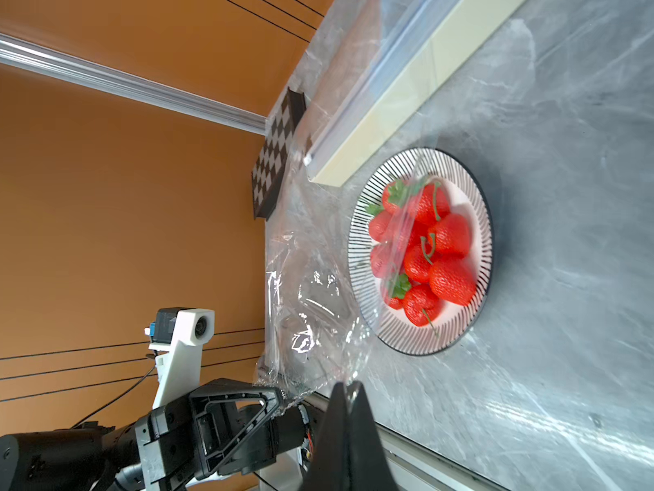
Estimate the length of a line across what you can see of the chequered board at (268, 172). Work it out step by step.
Real size: about 33.2 cm
Edge pixels: (254, 217), (293, 92)
Size in pixels = sqrt((293 - 254)^2 + (217 - 92)^2) = 131 px
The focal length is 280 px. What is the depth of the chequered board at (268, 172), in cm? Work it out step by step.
Depth = focal length * real size / size in pixels = 280 * 33.2 / 131 = 71.0 cm
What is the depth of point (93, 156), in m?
0.68
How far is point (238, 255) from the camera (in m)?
0.82
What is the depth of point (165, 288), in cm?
70.7
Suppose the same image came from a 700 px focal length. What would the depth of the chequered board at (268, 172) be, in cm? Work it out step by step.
Depth = focal length * real size / size in pixels = 700 * 33.2 / 131 = 177.4 cm
